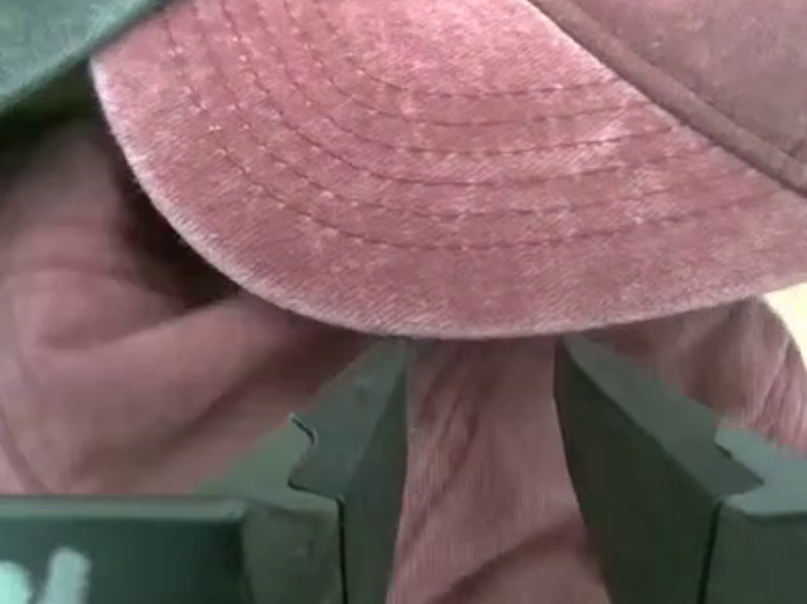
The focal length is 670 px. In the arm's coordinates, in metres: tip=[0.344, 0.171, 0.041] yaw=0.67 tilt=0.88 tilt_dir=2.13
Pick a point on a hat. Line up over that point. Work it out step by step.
Hat: pixel (588, 107)
Going straight down, the gripper lands at: (451, 407)
Gap right in the image ≈ 0.023 m
Gap up in the image ≈ 0.053 m
Image right, in the arm's axes = (cos(yaw), sin(yaw)) = (cos(0.67), sin(0.67)) = (0.784, 0.621)
Image up, in the arm's axes = (-sin(yaw), cos(yaw)) = (-0.621, 0.784)
Move = gap right · image right + gap up · image up = 0.023 · (0.784, 0.621) + 0.053 · (-0.621, 0.784) = (-0.015, 0.056) m
Goal = tip + move = (0.344, 0.171) + (-0.015, 0.056) = (0.329, 0.227) m
Distance to move = √((-0.015)² + 0.056²) = 0.058 m
Lined up before moving (within 0.02 m)? 0.058 ≥ 0.02, so no
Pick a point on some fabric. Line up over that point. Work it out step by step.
Fabric: pixel (15, 351)
Going straight down, the gripper lands at: (451, 407)
Gap right in the image ≈ -0.088 m
Gap up in the image ≈ 0.007 m
Image right, in the arm's axes = (cos(yaw), sin(yaw)) = (cos(0.67), sin(0.67)) = (0.784, 0.621)
Image up, in the arm's axes = (-sin(yaw), cos(yaw)) = (-0.621, 0.784)
Move = gap right · image right + gap up · image up = -0.088 · (0.784, 0.621) + 0.007 · (-0.621, 0.784) = (-0.073, -0.049) m
Goal = tip + move = (0.344, 0.171) + (-0.073, -0.049) = (0.271, 0.122) m
Distance to move = √((-0.073)² + (-0.049)²) = 0.088 m
Lined up before moving (within 0.02 m)? 0.088 ≥ 0.02, so no
